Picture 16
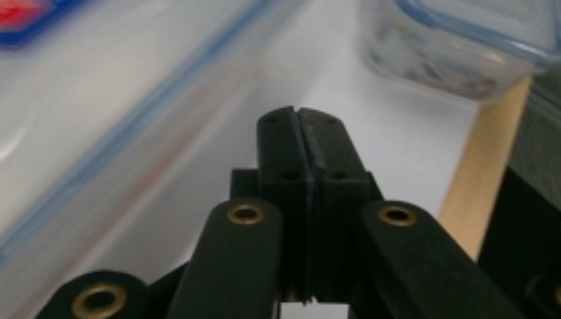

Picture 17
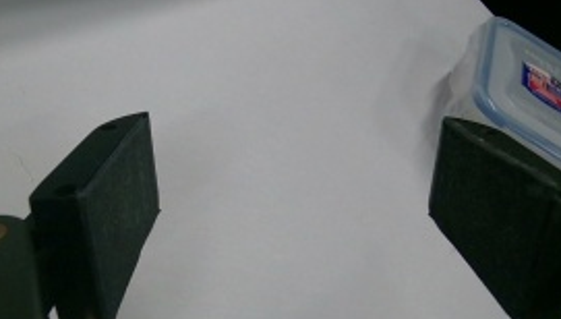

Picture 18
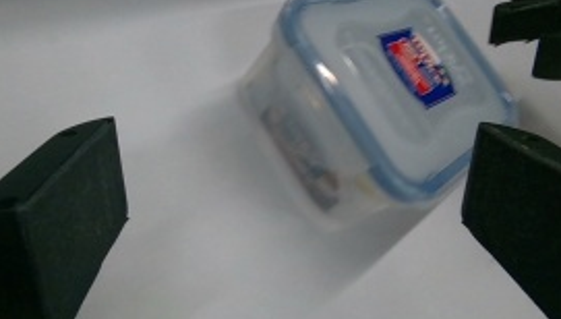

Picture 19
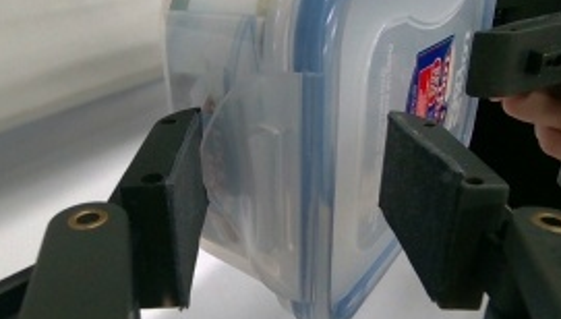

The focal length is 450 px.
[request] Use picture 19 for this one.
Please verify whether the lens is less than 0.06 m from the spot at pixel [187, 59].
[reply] No
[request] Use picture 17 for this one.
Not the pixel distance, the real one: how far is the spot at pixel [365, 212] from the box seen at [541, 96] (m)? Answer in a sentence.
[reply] The Euclidean distance from the spot at pixel [365, 212] to the box seen at [541, 96] measures 0.14 m.
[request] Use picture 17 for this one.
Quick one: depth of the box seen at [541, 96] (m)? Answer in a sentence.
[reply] The depth of the box seen at [541, 96] is 0.28 m.
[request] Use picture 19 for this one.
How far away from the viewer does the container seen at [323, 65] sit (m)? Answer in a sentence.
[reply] The container seen at [323, 65] has a depth from the camera of 0.09 m.
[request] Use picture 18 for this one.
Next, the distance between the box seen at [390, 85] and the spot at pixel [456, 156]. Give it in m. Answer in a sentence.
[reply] The 3D distance between the box seen at [390, 85] and the spot at pixel [456, 156] comes to 0.04 m.
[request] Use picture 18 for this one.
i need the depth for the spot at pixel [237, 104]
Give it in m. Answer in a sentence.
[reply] The spot at pixel [237, 104] sits 0.20 m from the camera.
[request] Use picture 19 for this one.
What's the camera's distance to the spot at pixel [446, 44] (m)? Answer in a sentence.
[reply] Measured from the camera, the spot at pixel [446, 44] is 0.16 m away.
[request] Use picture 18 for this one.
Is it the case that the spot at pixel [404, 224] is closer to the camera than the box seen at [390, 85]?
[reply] No
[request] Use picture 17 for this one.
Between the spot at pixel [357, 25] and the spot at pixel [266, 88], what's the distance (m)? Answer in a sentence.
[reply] The estimated distance from the spot at pixel [266, 88] to the spot at pixel [357, 25] is 0.11 m.
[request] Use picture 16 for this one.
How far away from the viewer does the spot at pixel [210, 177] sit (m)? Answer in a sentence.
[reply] Measured from the camera, the spot at pixel [210, 177] is 0.19 m away.
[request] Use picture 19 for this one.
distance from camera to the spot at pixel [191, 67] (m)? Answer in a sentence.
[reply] The distance between the lens and the spot at pixel [191, 67] is 0.12 m.
